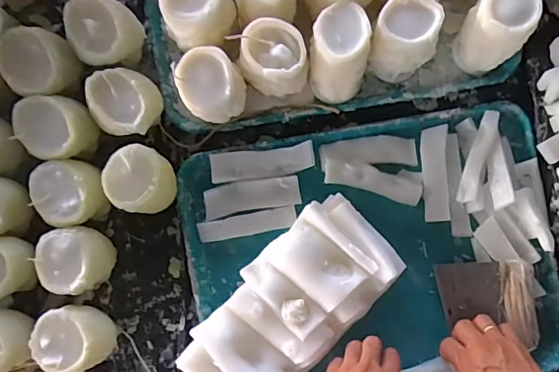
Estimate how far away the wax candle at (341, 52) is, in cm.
52.1
